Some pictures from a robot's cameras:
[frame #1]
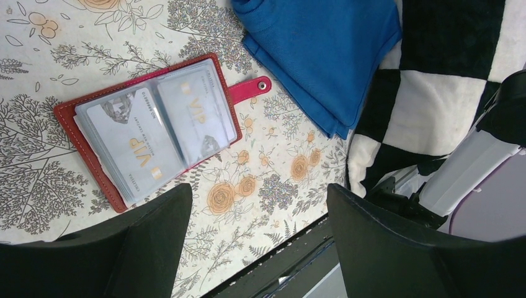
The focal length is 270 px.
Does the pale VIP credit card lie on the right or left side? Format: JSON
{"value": "left"}
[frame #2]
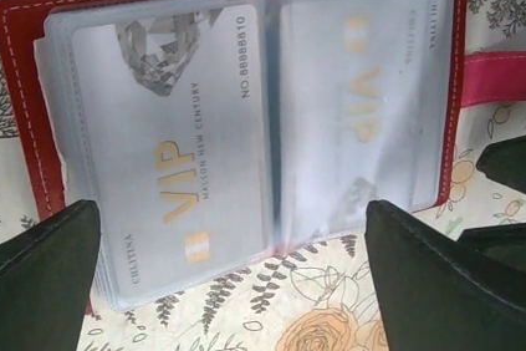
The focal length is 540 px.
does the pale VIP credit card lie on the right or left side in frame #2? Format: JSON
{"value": "left"}
